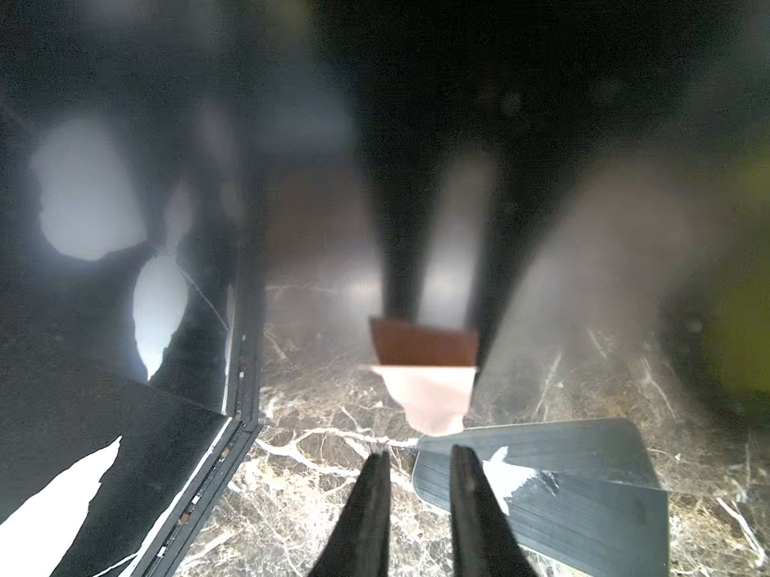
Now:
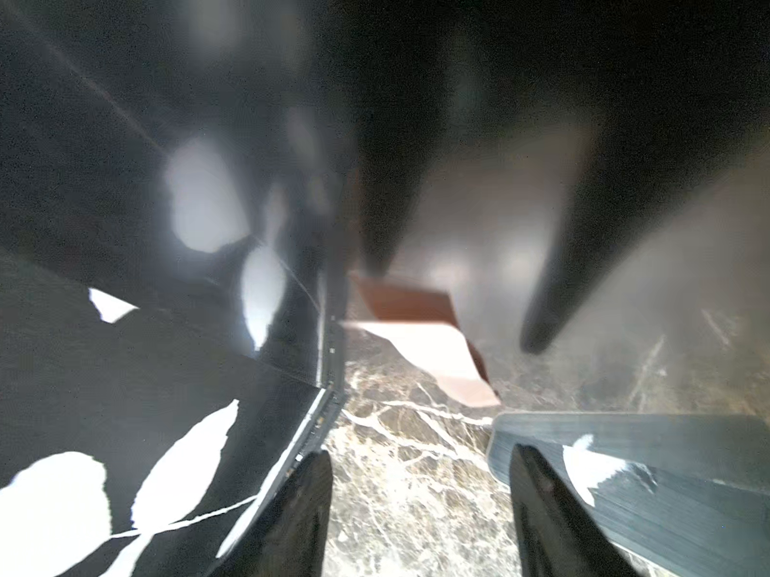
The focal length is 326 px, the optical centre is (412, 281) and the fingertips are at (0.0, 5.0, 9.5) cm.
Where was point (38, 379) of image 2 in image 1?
out of view
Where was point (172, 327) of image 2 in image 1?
[34, 349]
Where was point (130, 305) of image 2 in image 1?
out of view
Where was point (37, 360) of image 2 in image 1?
out of view
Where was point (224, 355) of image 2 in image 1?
[105, 382]
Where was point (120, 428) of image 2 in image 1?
out of view
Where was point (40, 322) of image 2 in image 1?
out of view
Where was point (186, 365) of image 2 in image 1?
[53, 397]
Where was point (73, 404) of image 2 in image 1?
out of view
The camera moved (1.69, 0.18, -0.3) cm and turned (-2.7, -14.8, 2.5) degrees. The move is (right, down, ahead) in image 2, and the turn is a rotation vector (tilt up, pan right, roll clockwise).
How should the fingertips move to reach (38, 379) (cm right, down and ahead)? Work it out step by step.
In image 1: out of view, so can't triangulate
Depth by eye ≈ 16.5 cm
Right of the camera ≈ -19.0 cm
Down from the camera ≈ 4.7 cm
Offset = (right, down, depth) - fingertips = (-19.0, 4.7, 16.5) - (0.0, 5.0, 9.5) = (-19.0, -0.3, 7.0) cm
If I closed now, would that point be between the fingertips? no
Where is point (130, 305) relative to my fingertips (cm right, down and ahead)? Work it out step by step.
In image 1: out of view, so can't triangulate
Depth by eye ≈ 19.1 cm
Right of the camera = (x - centre x) × depth / focal length = (130 - 412) × 19.1 / 326 = -16.5 cm
Down from the camera = (y - centre y) × depth / focal length = (305 - 281) × 19.1 / 326 = 1.4 cm
Offset = (right, down, depth) - fingertips = (-16.5, 1.4, 19.1) - (0.0, 5.0, 9.5) = (-16.5, -3.6, 9.6) cm
If I closed now, would that point be between the fingertips? no
